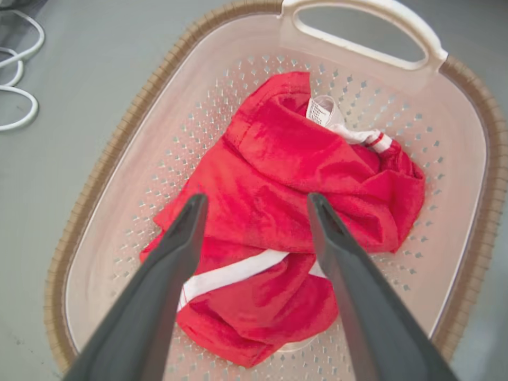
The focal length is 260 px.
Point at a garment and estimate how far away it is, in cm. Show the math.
Position in the image: (257, 305)
Opposite edges: (193, 339), (353, 132)
Apparent size = √((353 − 193)² + (339 − 132)²) = 262 px
Physical size ≈ 23.0 cm
Distance from the camera = focal length × physical size / apparent size = 260 × 23.0 / 262 = 22.8 cm
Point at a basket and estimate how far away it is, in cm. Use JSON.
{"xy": [424, 99], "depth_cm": 18.6}
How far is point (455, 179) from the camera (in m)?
0.174
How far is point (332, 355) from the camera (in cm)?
22.3
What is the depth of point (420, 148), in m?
0.213
